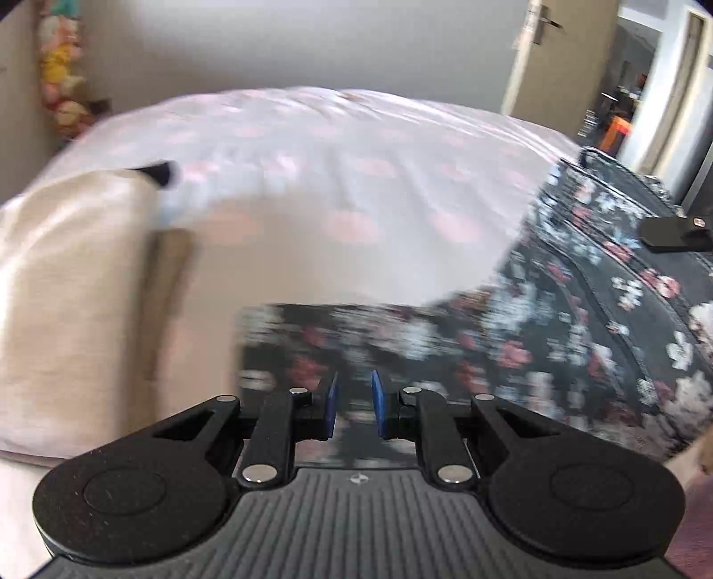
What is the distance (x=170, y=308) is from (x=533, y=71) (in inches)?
76.89

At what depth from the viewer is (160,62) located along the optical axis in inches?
44.52

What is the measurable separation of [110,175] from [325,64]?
4.841 ft

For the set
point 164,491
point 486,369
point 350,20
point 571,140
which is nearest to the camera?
point 164,491

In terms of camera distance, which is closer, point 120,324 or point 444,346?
point 120,324

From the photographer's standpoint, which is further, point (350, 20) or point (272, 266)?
point (350, 20)

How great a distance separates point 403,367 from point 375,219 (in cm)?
22.4

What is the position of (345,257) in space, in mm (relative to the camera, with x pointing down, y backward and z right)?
(-42, -368, -13)

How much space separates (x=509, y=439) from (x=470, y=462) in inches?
0.52

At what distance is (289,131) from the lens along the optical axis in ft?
1.914

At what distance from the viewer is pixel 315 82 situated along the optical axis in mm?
1404

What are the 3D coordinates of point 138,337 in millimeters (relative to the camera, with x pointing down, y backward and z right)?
(35, -234, -182)

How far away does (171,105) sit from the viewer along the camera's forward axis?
69.1 centimetres

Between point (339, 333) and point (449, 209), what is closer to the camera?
point (339, 333)

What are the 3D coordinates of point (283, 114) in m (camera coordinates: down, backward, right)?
(-0.397, -0.643, -0.162)

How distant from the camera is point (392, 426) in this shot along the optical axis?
97 millimetres

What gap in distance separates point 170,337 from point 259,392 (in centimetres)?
11.3

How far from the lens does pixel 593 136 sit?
2.665m

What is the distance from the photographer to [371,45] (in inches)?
50.90

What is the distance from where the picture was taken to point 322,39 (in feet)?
4.082

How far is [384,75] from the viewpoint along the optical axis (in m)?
1.414

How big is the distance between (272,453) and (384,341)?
210 mm

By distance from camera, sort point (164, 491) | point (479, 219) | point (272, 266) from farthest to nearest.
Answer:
point (479, 219), point (272, 266), point (164, 491)
